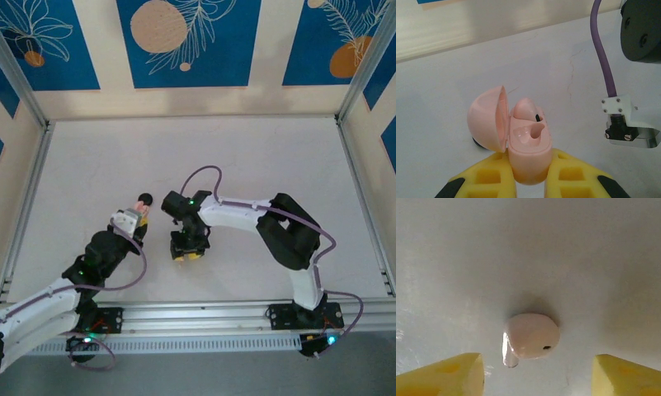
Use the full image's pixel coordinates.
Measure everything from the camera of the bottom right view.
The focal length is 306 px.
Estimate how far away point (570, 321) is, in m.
0.097
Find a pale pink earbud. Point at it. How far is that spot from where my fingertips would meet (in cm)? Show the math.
Where the fingertips would meet: at (537, 367), depth ≈ 9.4 cm
Pale pink earbud: at (531, 337), depth ≈ 9.4 cm
Ahead = object depth - fingertip depth = 9.4 - 9.4 = 0.0 cm
Right of the fingertips ≈ -0.2 cm
Down from the fingertips ≈ -0.9 cm
Distance = √(ahead² + right² + down²) = √(0.0² + (-0.2)² + (-0.9)²) = 0.9 cm
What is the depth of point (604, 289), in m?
0.086
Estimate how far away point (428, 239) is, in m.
0.095
